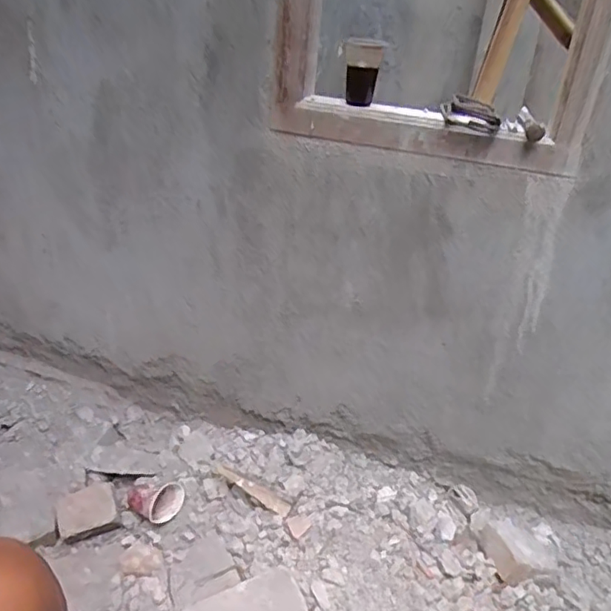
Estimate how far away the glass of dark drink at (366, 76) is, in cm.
95.1
